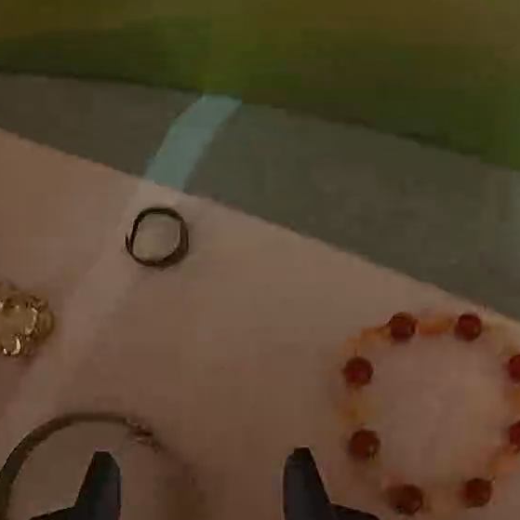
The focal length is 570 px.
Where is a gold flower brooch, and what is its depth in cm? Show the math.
Location: (15, 319)
Edges: (1, 356), (25, 289)
Apparent span = √((25 - 1)² + (356 - 289)²) = 71 px
Physical span ≈ 2.1 cm
Distance = focal length · physical span / apparent span = 570 · 2.1 / 71 = 16.9 cm
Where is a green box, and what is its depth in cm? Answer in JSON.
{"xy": [305, 32], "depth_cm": 15.4}
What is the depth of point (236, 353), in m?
0.160
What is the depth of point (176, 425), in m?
0.155
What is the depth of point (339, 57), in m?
0.158
